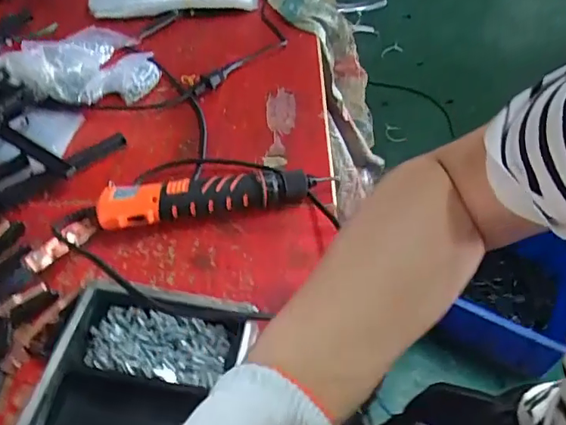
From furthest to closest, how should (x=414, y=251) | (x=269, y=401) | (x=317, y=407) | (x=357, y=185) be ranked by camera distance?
(x=357, y=185) > (x=414, y=251) > (x=317, y=407) > (x=269, y=401)

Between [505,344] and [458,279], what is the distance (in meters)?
0.991

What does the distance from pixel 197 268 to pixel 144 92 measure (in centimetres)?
30.3

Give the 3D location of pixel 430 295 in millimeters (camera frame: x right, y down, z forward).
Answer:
(95, 53, 332)

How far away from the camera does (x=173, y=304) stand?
0.462 meters

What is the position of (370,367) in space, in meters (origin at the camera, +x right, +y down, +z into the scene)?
(0.048, 0.085, 0.285)

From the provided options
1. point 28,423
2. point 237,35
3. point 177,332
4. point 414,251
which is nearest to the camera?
point 414,251

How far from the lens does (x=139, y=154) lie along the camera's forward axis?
0.648 m

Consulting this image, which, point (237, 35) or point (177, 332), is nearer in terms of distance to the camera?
point (177, 332)

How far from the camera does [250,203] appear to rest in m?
0.559

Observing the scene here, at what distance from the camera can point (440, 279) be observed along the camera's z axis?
1.110 ft

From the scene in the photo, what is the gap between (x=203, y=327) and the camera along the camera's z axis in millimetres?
456

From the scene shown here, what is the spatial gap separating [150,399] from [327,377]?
201 millimetres

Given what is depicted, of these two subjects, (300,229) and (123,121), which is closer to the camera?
(300,229)

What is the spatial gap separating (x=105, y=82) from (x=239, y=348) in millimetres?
411

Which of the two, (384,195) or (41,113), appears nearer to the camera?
(384,195)

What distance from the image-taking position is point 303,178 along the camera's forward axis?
1.927ft

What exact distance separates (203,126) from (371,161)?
0.661 m

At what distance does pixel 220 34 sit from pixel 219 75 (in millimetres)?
155

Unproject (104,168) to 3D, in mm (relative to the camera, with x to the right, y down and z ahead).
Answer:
(-215, -53, 611)

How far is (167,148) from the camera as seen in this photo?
65.4cm

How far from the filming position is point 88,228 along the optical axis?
526 mm

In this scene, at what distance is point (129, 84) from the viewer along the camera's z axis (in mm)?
684
